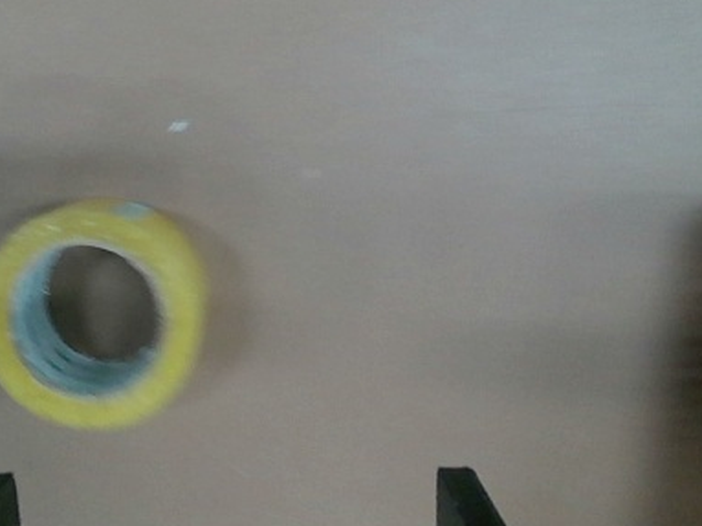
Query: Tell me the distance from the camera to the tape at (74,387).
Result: 361 mm
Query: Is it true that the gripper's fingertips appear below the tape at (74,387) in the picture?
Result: yes
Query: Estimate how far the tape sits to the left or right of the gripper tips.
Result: 90 mm left
